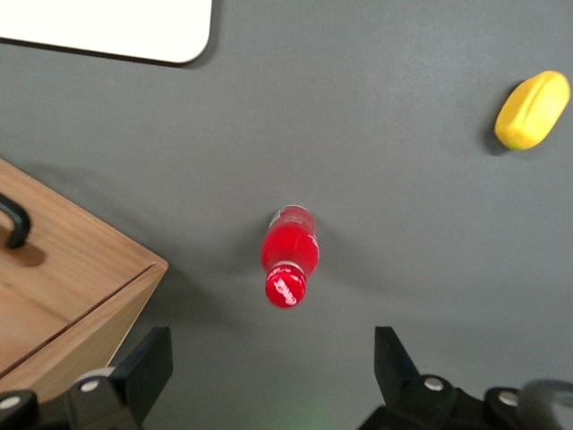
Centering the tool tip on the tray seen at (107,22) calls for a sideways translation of 18.8 cm left.
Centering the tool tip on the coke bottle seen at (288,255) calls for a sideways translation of 0.8 cm right.
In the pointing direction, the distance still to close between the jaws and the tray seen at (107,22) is 24.2 cm.
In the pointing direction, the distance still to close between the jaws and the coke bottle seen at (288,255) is 11.4 cm.
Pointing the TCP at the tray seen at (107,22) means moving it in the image up.
